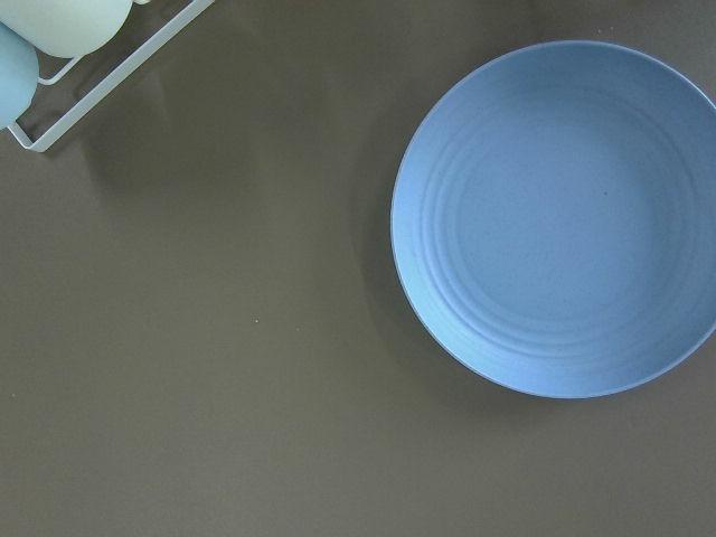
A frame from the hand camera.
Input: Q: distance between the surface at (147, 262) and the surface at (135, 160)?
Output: ~7.4cm
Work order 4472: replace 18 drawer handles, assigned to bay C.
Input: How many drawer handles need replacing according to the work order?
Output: The work order calls for replacing 18 drawer handles.
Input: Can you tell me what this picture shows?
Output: A round blue dish sits on a plain grayish-brown surface, with part of a white rack holding pale rounded items in the upper left corner.
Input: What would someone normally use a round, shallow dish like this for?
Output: It's normally used for serving or eating food.
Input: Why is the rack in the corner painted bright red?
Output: The rack isn't red; it's white.
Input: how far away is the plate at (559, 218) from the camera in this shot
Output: ~35.3cm
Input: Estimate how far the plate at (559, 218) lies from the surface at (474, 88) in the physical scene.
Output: ~10.4cm
